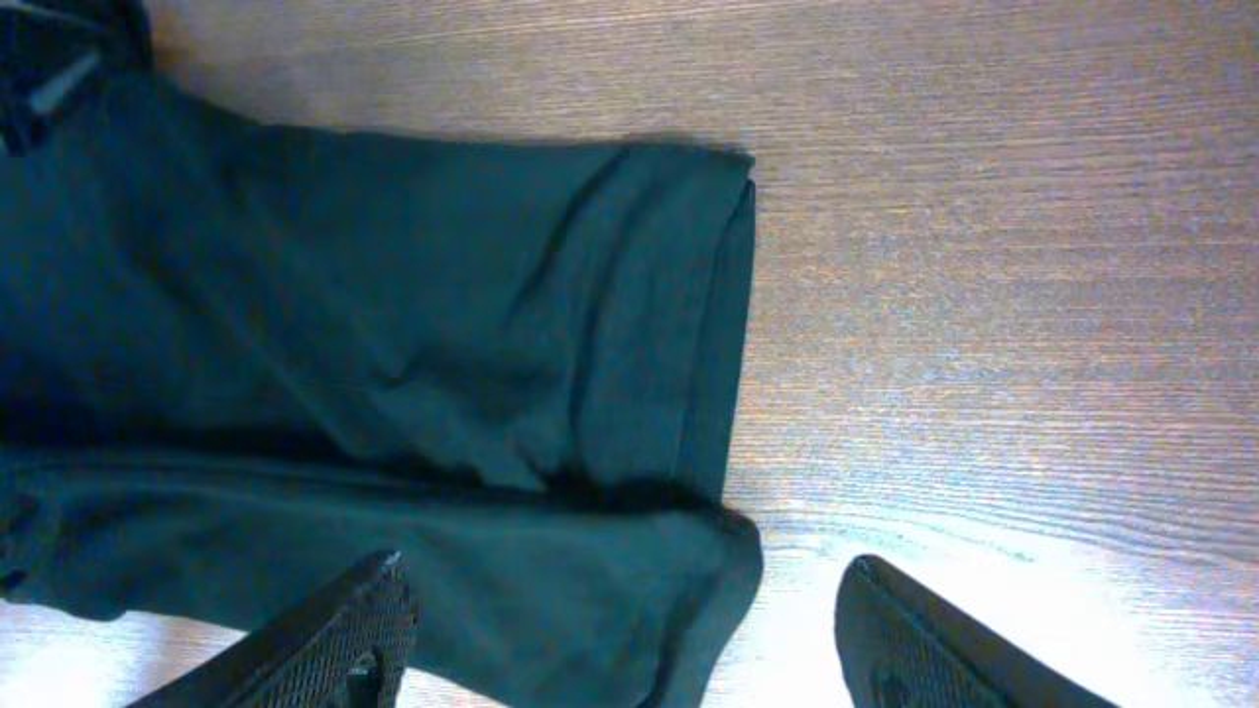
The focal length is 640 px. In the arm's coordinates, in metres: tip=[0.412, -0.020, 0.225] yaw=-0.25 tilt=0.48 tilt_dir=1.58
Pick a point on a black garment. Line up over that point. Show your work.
Black garment: at (368, 343)
Going straight down, the gripper lands at: (686, 438)
Error right in the picture ~ -0.173 m
Error up in the picture ~ 0.049 m
Picture right, in the arm's axes = (cos(yaw), sin(yaw)) = (cos(-0.25), sin(-0.25)) = (0.969, -0.247)
Picture up, in the arm's axes = (-sin(yaw), cos(yaw)) = (0.247, 0.969)
Move = error right * picture right + error up * picture up = -0.173 * (0.969, -0.247) + 0.049 * (0.247, 0.969) = (-0.156, 0.090) m
New position = tip + move = (0.412, -0.020) + (-0.156, 0.090) = (0.256, 0.070) m
Distance to move = sqrt((-0.156)**2 + 0.090**2) = 0.180 m
Lined up already (within 0.02 m)? 0.180 >= 0.02, so no
